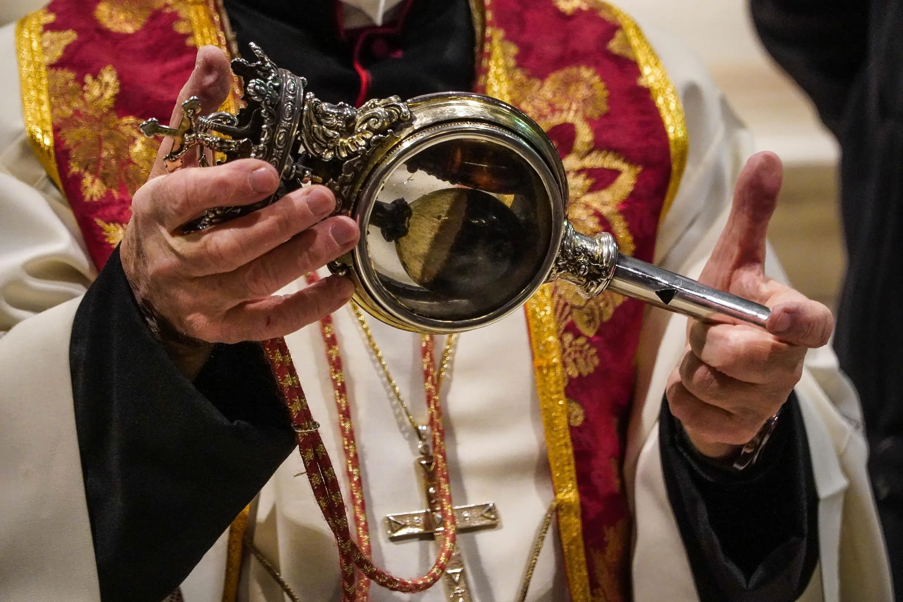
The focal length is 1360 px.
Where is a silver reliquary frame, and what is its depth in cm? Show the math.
Location: (430, 203)
Endpoints: (150, 121), (759, 324)
Span in the image = √((759 - 150)² + (324 - 121)²) = 642 px
True span ≈ 36.4 cm
Depth = focal length × true span / span in the image = 1360 × 36.4 / 642 = 77.1 cm
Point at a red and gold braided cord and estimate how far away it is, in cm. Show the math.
Location: (331, 480)
Endpoints: (311, 279), (412, 591)
Span in the image = √((412 - 311)² + (591 - 279)²) = 328 px
True span ≈ 20.9 cm
Depth = focal length × true span / span in the image = 1360 × 20.9 / 328 = 86.7 cm
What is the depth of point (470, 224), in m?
0.779
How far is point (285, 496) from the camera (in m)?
0.973
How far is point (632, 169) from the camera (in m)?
1.076
